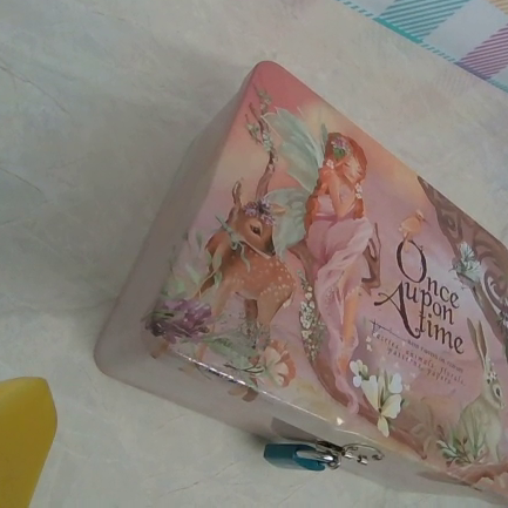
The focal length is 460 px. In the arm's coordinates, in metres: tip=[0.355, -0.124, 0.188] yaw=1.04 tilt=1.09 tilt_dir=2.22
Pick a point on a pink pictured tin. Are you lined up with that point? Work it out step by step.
Pink pictured tin: at (312, 297)
Where the gripper would land if lowered vertically: (67, 448)
Offset right in the image ≈ 0.076 m
Offset up in the image ≈ 0.063 m
Image right, in the arm's axes = (cos(yaw), sin(yaw)) = (cos(1.04), sin(1.04)) = (0.506, 0.862)
Image up, in the arm's axes = (-sin(yaw), cos(yaw)) = (-0.862, 0.506)
Move = offset right · image right + offset up · image up = 0.076 · (0.506, 0.862) + 0.063 · (-0.862, 0.506) = (-0.016, 0.097) m
New position = tip + move = (0.355, -0.124) + (-0.016, 0.097) = (0.339, -0.027) m
Distance to move = √((-0.016)² + 0.097²) = 0.098 m
Lined up (within 0.02 m)? 0.098 ≥ 0.02, so no
